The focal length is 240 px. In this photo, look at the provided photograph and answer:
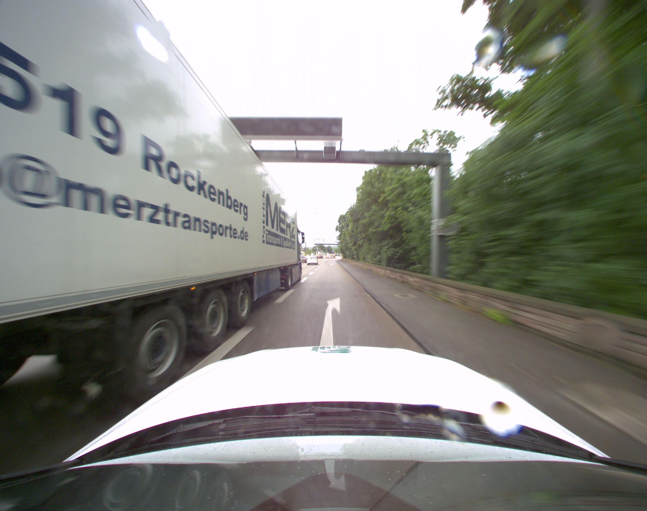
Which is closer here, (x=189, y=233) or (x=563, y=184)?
(x=189, y=233)

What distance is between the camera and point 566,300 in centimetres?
465

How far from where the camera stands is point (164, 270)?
8.66ft

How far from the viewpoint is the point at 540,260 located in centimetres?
507

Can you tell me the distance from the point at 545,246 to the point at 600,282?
116cm

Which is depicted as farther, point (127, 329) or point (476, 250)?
point (476, 250)

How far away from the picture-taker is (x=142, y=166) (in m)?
2.30

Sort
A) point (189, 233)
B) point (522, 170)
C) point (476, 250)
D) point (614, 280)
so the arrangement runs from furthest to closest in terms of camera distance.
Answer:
point (476, 250) → point (522, 170) → point (614, 280) → point (189, 233)

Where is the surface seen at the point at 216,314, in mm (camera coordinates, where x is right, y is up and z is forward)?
(-1845, -982, 3990)

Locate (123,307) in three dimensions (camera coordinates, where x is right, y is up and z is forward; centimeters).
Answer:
(-175, -45, 206)

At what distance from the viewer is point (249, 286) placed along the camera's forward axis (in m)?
5.69

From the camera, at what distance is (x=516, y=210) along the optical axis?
5.86 metres

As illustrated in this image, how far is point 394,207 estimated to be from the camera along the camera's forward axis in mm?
14623

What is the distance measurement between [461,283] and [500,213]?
1998 mm

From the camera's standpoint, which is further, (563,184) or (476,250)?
(476,250)

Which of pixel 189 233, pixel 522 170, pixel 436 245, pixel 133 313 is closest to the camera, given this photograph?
pixel 133 313

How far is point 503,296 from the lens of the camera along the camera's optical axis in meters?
4.95

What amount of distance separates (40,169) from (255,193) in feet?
14.7

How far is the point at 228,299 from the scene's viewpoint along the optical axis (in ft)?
15.0

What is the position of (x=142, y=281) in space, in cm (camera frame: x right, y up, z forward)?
(-176, -26, 229)

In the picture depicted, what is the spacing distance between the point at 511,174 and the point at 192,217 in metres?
5.96

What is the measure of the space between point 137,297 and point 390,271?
13.5 metres

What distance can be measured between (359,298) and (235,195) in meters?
5.46
